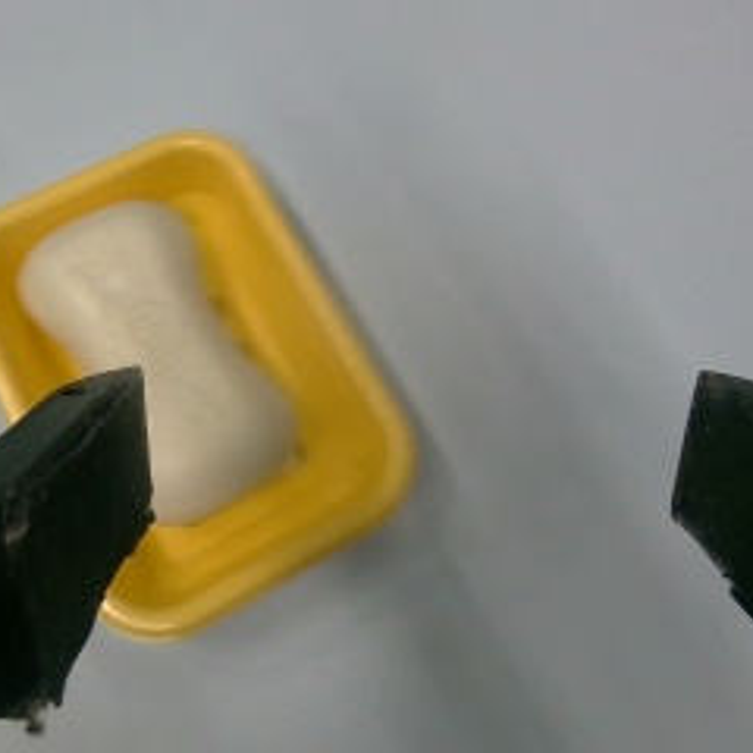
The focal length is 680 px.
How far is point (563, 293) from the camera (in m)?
0.239
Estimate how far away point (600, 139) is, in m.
0.257
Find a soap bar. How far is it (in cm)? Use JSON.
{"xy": [117, 302], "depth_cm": 18.2}
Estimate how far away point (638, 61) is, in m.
0.269
